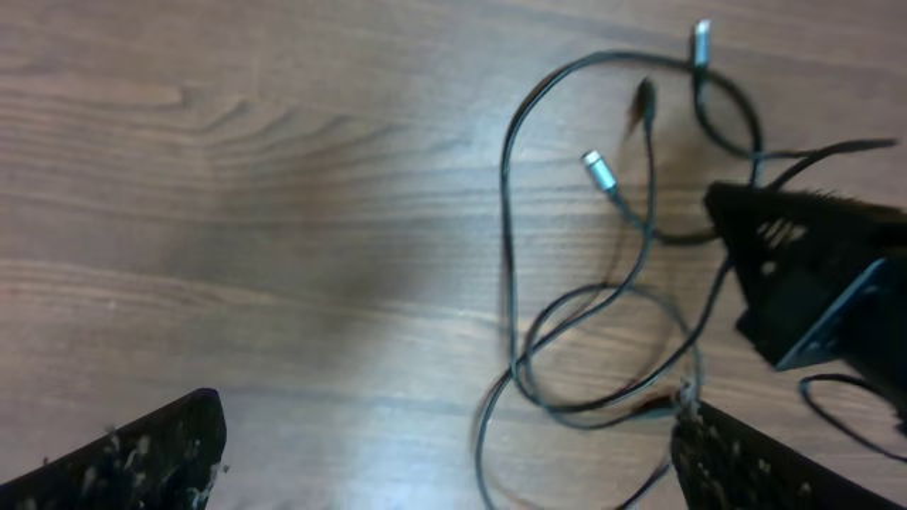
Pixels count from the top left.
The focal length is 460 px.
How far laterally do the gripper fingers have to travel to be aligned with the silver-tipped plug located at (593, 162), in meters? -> right by 0.097 m
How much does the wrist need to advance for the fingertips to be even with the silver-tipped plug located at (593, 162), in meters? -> 0.251 m
